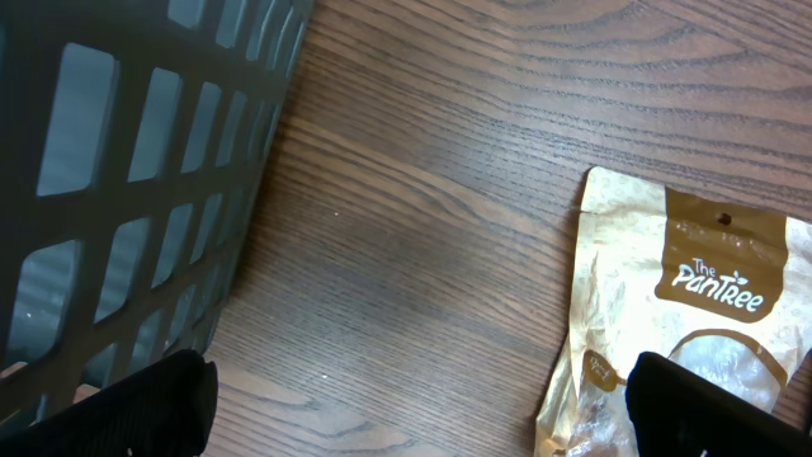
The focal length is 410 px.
Right now, the packet is 20.8 cm from the gripper tips.
